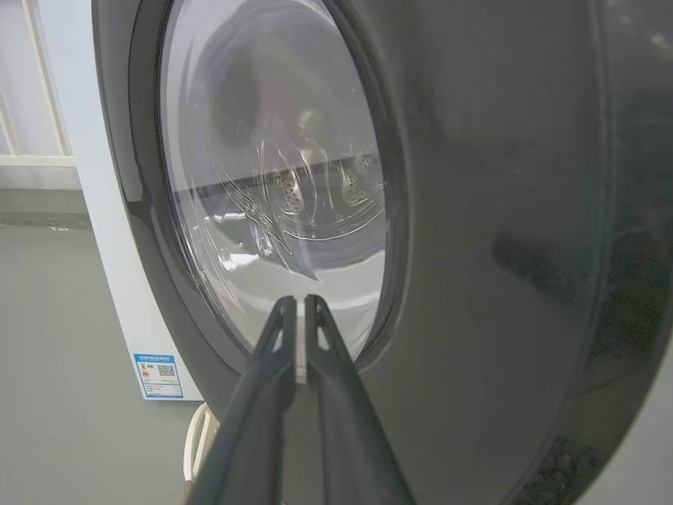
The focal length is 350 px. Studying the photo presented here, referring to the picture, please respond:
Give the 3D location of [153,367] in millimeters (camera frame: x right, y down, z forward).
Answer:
(-299, 190, 546)

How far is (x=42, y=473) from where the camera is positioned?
478mm

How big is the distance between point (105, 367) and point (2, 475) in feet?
0.740

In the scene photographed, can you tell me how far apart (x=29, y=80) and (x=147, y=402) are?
110.6 centimetres

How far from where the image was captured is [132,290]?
46.9 cm

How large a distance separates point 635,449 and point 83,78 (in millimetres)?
992

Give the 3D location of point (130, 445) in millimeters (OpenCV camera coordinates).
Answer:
(-335, 314, 536)

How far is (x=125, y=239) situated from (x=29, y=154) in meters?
1.090

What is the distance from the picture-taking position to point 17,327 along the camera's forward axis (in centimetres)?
72.5

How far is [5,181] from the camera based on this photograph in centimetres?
120.0

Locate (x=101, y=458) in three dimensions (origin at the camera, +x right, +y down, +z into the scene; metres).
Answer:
(-0.367, 0.324, 0.510)

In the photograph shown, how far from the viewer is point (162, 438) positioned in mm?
553

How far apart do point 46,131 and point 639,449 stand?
1750mm

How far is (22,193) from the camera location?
3.933ft

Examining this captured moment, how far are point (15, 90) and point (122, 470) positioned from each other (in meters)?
1.215

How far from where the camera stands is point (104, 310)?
2.632ft

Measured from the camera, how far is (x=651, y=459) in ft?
1.995

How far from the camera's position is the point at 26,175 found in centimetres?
120.9
